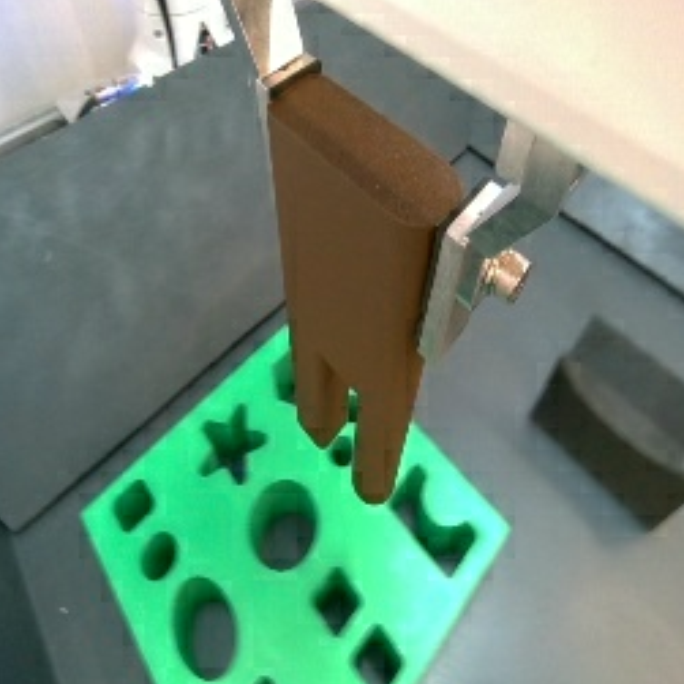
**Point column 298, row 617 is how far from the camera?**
288 millimetres

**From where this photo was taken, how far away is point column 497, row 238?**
107 millimetres

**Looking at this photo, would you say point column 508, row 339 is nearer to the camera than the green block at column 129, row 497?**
no

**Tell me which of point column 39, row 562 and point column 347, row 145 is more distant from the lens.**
point column 39, row 562

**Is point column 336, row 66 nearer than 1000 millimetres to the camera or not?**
yes

